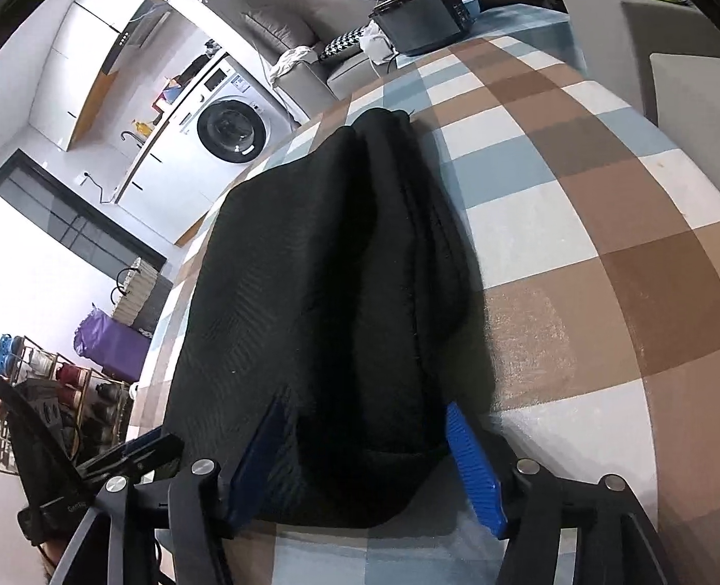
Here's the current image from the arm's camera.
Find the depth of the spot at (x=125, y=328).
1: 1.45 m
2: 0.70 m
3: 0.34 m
1

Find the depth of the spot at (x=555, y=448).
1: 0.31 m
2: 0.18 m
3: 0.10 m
3

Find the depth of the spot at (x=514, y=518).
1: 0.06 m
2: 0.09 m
1

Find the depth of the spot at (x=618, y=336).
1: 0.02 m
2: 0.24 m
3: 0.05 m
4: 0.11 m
4

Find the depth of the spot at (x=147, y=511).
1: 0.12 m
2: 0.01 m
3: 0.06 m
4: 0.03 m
3

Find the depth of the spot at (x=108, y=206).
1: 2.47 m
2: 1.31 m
1

